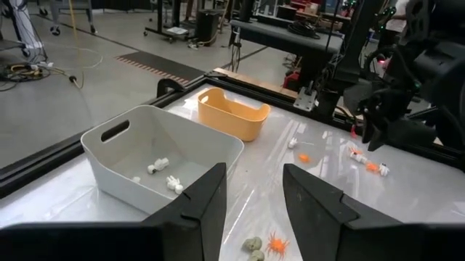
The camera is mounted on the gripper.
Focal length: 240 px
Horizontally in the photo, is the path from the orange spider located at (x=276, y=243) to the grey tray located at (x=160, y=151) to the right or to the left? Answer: left
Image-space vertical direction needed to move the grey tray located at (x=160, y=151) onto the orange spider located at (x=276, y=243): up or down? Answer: down
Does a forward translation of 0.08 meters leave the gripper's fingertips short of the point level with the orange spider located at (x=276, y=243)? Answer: Yes
